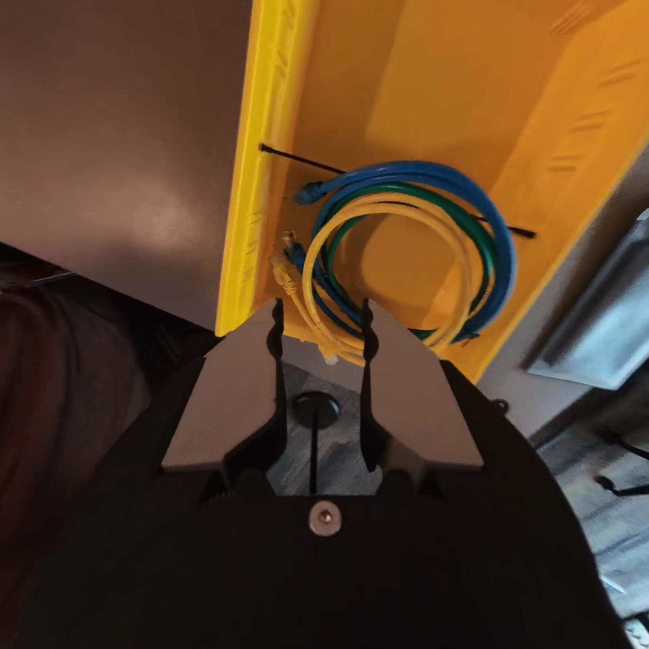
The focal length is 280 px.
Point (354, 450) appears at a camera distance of 1.527m.
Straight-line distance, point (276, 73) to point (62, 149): 0.226m.
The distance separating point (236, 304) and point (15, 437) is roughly 0.336m.
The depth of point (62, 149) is 0.254m.
